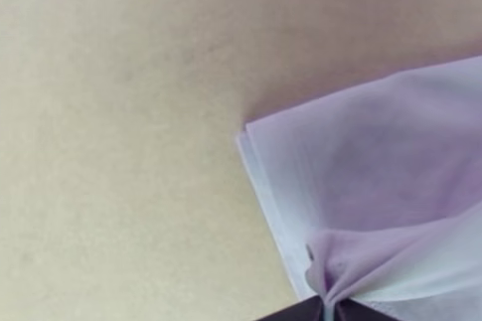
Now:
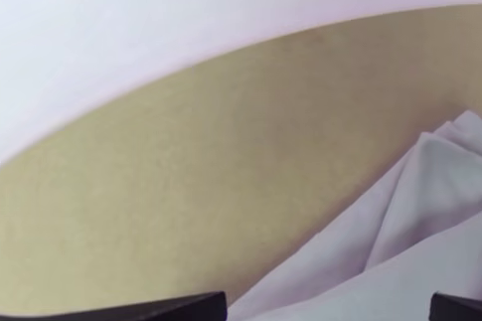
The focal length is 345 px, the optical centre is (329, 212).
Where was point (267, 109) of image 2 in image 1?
out of view
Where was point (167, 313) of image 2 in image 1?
on the gripper
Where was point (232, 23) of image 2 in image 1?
out of view
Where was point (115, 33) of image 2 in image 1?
out of view
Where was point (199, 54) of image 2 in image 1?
out of view
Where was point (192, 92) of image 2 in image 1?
out of view
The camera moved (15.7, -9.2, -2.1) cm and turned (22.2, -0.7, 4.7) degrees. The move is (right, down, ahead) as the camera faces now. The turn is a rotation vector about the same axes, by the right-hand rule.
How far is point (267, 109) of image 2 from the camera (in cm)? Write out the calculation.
Match in image 1: out of view, so can't triangulate
Depth ≈ 24.4 cm
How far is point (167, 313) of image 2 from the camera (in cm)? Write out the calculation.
Match in image 1: it moves with the camera, so can't triangulate
Depth ≈ 6.9 cm
